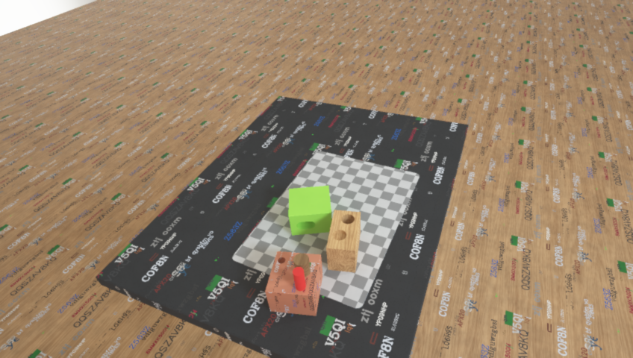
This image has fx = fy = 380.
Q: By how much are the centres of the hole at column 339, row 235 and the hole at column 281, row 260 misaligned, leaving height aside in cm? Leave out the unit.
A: 10.7
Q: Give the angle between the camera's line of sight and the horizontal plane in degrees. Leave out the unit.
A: 40
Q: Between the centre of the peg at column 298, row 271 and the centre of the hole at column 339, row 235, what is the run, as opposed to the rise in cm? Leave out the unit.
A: 11.6
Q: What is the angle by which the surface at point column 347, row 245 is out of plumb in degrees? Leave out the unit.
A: 89
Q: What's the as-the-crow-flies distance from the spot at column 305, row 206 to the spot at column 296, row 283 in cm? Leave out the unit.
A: 18.5
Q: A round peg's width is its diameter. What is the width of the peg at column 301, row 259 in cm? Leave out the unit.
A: 2.4
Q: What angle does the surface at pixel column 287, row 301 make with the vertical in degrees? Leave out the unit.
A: 0
